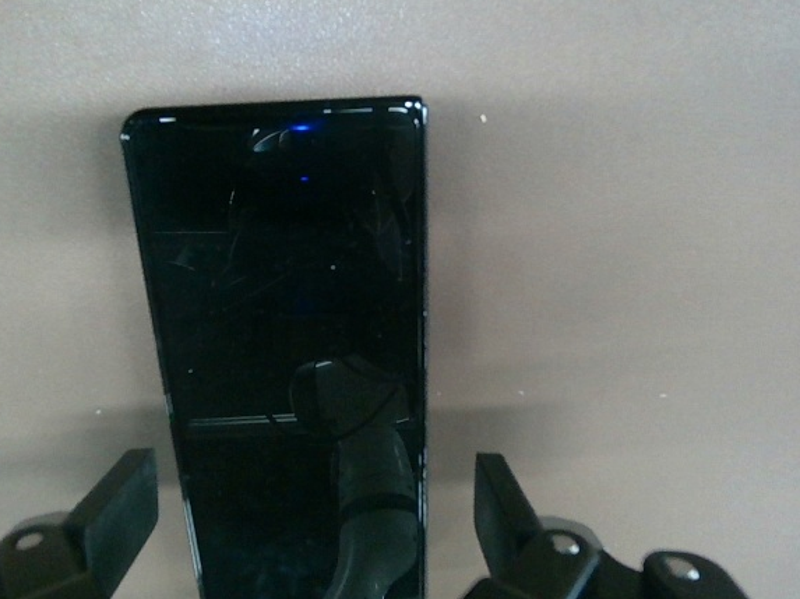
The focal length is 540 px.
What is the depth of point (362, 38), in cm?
12.7
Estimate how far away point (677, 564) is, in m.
0.095
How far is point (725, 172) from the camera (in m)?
0.144
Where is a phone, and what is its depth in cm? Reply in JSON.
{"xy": [279, 211], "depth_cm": 12.9}
